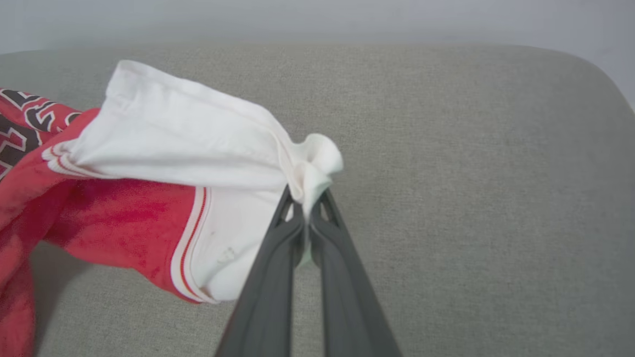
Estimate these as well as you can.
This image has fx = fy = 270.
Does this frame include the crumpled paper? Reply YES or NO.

NO

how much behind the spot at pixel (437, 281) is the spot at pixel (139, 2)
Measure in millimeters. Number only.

268

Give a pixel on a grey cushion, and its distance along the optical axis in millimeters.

(473, 167), 255 mm

